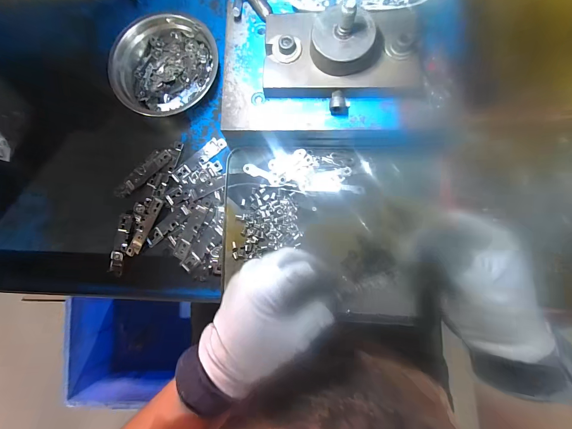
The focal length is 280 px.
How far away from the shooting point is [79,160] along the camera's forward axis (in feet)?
1.358

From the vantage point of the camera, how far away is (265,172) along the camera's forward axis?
13.52 inches

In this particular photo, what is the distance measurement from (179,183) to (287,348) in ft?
0.887

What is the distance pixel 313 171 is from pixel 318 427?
243 millimetres

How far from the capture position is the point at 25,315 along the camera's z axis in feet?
6.504

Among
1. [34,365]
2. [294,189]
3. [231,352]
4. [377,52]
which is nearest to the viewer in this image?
[231,352]

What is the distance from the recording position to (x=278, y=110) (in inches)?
12.16

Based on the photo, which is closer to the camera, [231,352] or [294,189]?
[231,352]

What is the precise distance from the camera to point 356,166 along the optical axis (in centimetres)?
34.1

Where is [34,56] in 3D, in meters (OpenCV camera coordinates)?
(-0.388, -0.244, 0.413)

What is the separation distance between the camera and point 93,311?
0.785 metres

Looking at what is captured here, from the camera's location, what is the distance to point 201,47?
0.382 metres

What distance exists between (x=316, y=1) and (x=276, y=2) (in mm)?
51

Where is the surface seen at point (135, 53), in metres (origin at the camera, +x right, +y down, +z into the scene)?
(-0.206, -0.220, 0.373)

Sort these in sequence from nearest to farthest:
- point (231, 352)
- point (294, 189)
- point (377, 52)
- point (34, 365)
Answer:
point (231, 352) → point (377, 52) → point (294, 189) → point (34, 365)

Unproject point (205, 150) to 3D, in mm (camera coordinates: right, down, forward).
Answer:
(-116, -93, 402)

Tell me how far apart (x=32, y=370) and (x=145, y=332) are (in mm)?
1958

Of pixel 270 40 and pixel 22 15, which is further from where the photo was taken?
pixel 22 15

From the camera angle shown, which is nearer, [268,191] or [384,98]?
[384,98]

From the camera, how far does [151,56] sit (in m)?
0.384

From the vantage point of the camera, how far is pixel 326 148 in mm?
339

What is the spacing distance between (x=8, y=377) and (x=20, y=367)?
0.295 feet

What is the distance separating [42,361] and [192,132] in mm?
2652
